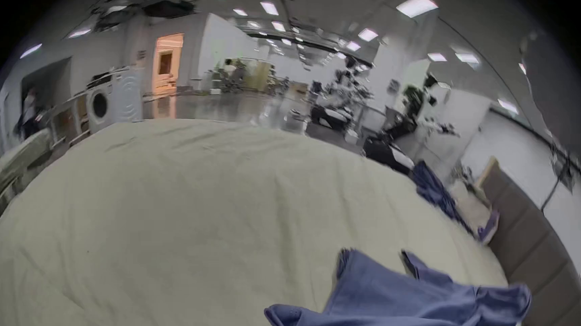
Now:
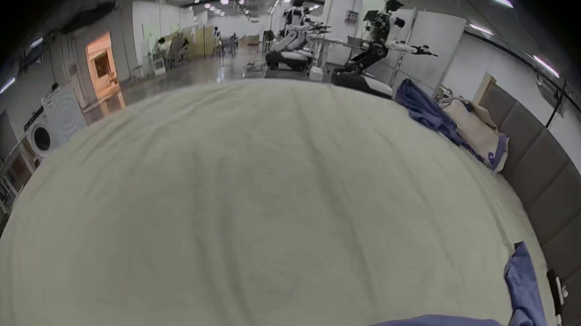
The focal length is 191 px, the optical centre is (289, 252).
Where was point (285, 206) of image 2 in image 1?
[325, 222]
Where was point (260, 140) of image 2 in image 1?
[314, 185]
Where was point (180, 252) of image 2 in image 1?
[269, 224]
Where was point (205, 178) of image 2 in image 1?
[283, 195]
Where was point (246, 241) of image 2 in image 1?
[305, 230]
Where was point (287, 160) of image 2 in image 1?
[329, 201]
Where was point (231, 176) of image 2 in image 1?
[298, 199]
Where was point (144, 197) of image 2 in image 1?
[244, 191]
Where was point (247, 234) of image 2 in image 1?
[306, 228]
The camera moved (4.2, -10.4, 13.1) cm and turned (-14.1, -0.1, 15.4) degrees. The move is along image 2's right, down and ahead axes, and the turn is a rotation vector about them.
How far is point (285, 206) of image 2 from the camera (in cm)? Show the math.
In image 1: (325, 222)
Lens distortion: small
With the camera's turn undone = (325, 222) rotated by (14.1, 0.1, -15.4) degrees = (312, 162)
Shift in y = 162 - 206 = -44 px
Pixels from centre = 162 - 252 = -90 px
Depth = (focal length · move down - pixels from centre · move ahead) / shift = (191 · (-10.4) - (-90) · 13.1) / (-44) = (-1986.4 - (-1179)) / (-44) = -807.4 / (-44) = 18.3 cm
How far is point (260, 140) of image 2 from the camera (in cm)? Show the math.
In image 1: (314, 185)
Lens distortion: too large to triangulate
Depth by eye ≈ 23.1 cm
